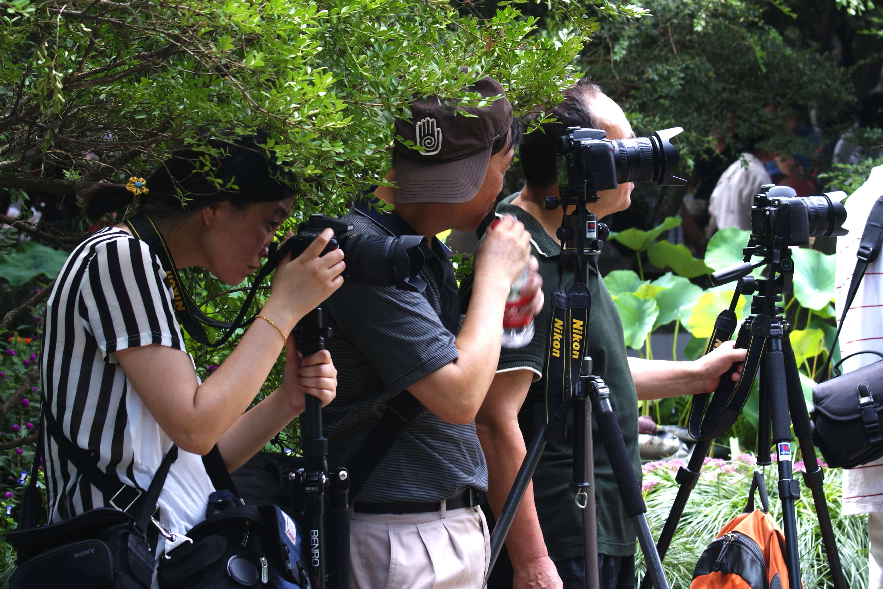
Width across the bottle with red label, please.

0.06 m

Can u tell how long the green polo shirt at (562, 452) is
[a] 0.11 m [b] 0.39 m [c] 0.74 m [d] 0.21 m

[c]

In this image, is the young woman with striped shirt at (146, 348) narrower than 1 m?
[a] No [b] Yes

[b]

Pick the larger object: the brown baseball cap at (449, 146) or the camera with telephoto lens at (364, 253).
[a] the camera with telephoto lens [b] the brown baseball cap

[b]

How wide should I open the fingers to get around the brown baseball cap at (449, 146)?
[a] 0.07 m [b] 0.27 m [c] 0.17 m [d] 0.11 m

[c]

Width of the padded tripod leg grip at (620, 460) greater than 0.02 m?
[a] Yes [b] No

[a]

